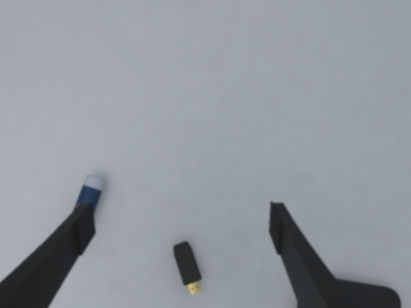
Query: I'd like to know how much farther the point at (391,65) is than the point at (178,307) from where the camera is.
Result: ~7.0cm.
Query: Give me the depth of the plug seen at (187,267).
Result: ~22.7cm.
Query: camera to the point at (122,278) distance pls
Result: ~22.8cm.
Query: Camera-to-point at (342,47) range?
Result: ~29.8cm.
Query: Estimate, in the real 3D scene, the distance from the plug seen at (187,267) to the point at (178,307).
Result: ~2.8cm.
Query: Can you measure the point at (391,65) to the point at (371,234)?
Result: ~15.0cm.
Query: Say the depth of the point at (209,281).
Result: ~23.3cm.
